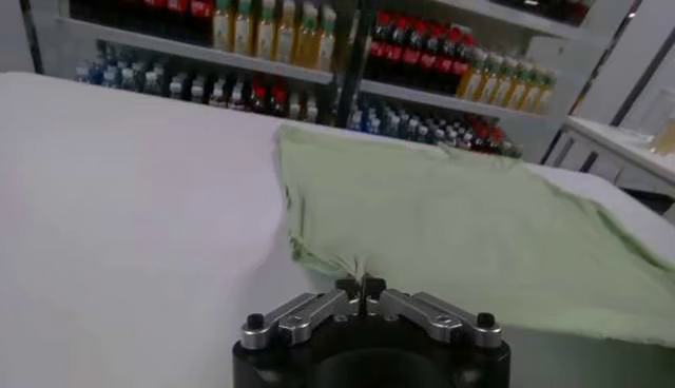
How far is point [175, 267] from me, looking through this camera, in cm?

30.7

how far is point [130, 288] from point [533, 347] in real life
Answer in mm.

363

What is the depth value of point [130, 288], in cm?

27.9

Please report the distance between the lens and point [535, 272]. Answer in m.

0.418

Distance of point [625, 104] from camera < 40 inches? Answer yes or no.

No

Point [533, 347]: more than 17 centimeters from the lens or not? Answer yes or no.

Yes

